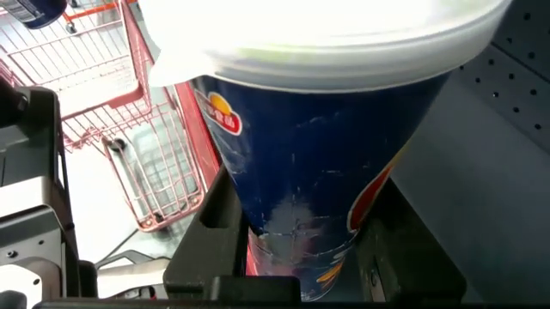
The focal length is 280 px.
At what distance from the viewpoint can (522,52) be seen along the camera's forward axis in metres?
0.26

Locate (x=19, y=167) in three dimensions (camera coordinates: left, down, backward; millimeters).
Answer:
(365, 18, -404)

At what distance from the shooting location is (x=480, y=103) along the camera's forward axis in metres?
0.30

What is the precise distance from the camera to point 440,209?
0.778 feet

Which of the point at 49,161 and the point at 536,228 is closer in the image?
the point at 536,228

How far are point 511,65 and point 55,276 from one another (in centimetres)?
55.4

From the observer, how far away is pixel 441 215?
23.4 centimetres

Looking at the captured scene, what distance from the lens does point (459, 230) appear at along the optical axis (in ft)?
0.74

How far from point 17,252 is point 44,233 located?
0.03 metres

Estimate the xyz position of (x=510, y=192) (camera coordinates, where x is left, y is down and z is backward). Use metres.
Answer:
(-0.203, 0.032, -0.244)

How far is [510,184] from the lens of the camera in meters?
0.25

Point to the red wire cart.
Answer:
(113, 112)

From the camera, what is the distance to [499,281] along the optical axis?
20.8 centimetres

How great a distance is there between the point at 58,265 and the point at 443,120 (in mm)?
488

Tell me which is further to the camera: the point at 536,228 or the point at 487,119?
the point at 487,119

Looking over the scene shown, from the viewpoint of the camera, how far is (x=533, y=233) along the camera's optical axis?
22.6 centimetres

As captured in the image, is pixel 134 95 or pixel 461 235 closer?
pixel 461 235

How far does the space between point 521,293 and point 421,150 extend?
128mm
